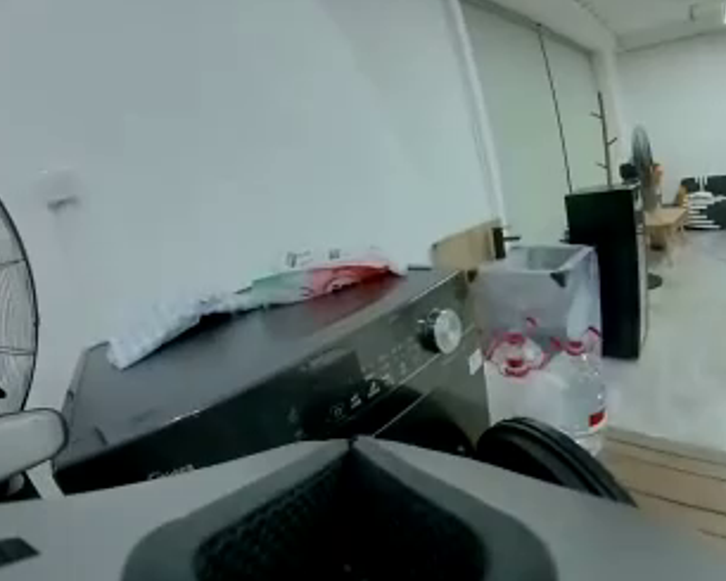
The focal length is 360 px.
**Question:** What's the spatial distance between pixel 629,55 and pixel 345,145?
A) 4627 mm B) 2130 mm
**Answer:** A

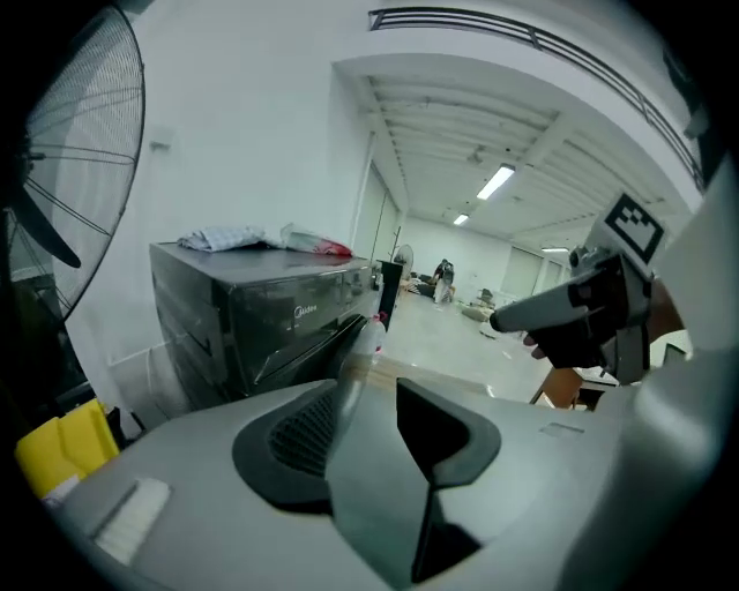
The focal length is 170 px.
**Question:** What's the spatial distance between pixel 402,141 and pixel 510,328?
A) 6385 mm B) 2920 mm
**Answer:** B

